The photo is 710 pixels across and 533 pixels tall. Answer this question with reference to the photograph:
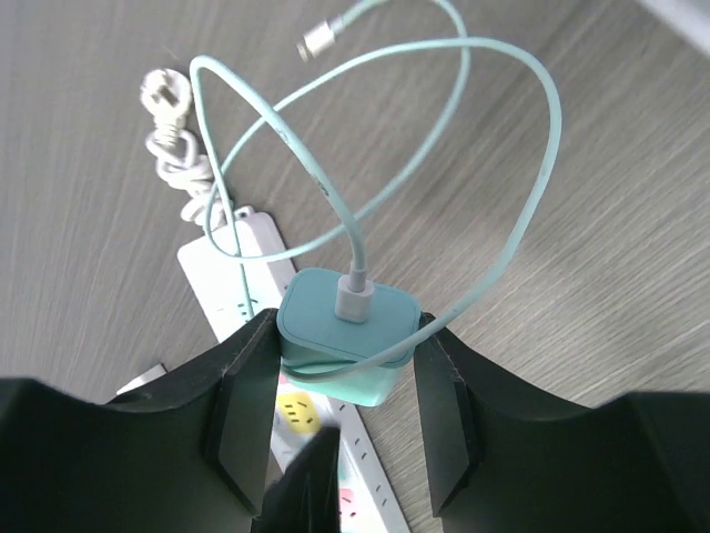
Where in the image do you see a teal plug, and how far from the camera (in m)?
(345, 327), 0.129 m

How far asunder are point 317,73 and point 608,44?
5.95 inches

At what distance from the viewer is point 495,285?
9.87 inches

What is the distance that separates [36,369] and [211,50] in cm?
53.5

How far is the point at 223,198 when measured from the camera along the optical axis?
31.4 centimetres

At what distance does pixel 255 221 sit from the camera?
0.957 feet

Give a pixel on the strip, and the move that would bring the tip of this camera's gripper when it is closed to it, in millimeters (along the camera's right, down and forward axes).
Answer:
(216, 275), offset (-98, -11, 162)

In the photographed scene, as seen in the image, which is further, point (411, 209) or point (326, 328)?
point (411, 209)

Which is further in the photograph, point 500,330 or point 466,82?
point 500,330

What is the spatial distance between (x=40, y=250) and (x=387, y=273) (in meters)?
0.42

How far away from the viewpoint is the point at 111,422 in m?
0.04

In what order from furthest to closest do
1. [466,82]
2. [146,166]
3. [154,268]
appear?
[154,268], [146,166], [466,82]

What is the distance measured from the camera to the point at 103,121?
358 millimetres

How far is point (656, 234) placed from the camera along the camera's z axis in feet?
0.67

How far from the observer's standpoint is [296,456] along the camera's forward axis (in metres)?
0.28

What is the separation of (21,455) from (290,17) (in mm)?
272

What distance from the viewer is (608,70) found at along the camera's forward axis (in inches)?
7.59

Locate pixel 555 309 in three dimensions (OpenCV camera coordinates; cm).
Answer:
(11.0, 2.4, 23.9)

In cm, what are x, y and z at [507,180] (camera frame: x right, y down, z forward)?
(7.9, -4.5, 22.8)
